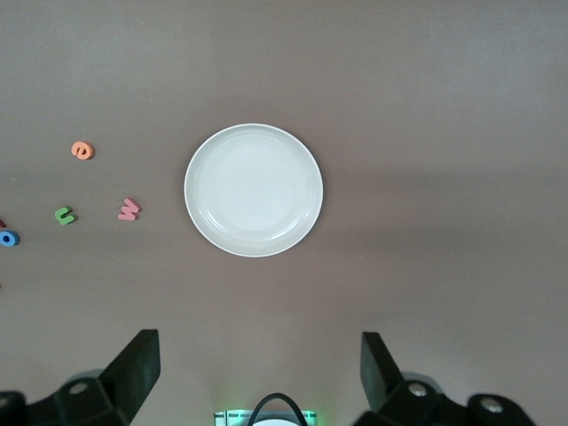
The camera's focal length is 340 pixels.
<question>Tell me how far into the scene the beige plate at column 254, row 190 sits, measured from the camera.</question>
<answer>Depth: 20.2 inches.</answer>
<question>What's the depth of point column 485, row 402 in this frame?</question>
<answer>Estimated at 3.8 inches.</answer>
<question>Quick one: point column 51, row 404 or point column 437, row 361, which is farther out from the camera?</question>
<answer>Point column 437, row 361 sits farther back.</answer>
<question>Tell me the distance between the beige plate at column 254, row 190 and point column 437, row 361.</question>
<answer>I'd say 18.3 inches.</answer>
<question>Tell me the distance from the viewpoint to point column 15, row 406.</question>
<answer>Depth: 3.9 inches.</answer>
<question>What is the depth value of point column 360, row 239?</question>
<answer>Close to 21.6 inches.</answer>
